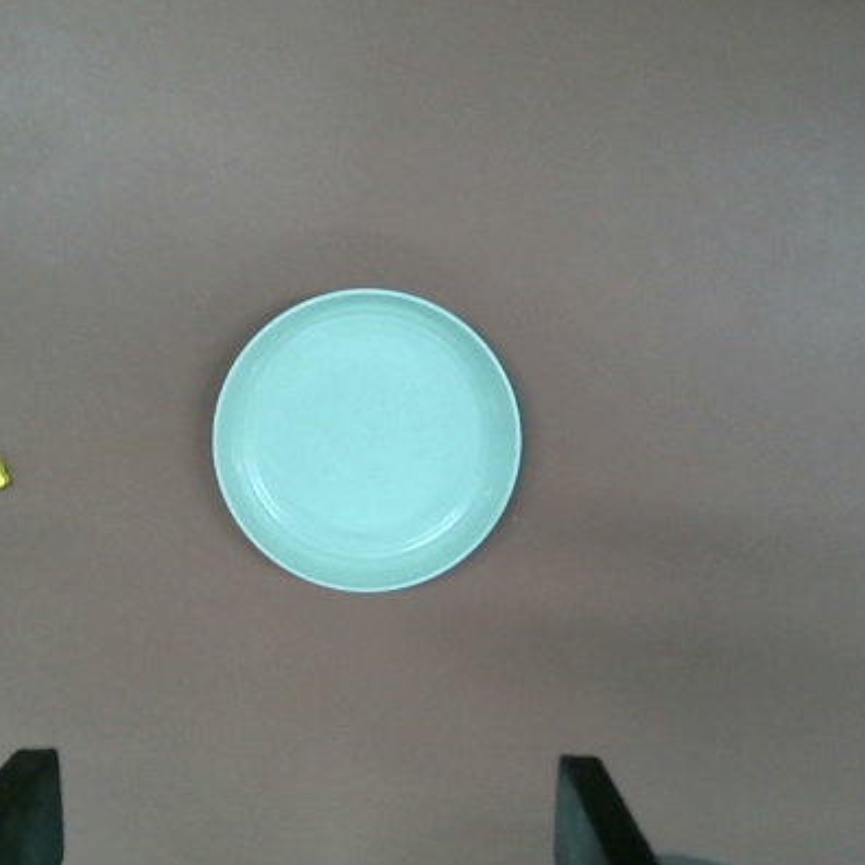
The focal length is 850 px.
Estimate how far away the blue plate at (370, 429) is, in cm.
55.9
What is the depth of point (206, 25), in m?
0.517
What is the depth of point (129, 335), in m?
0.559
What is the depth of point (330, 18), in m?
0.515
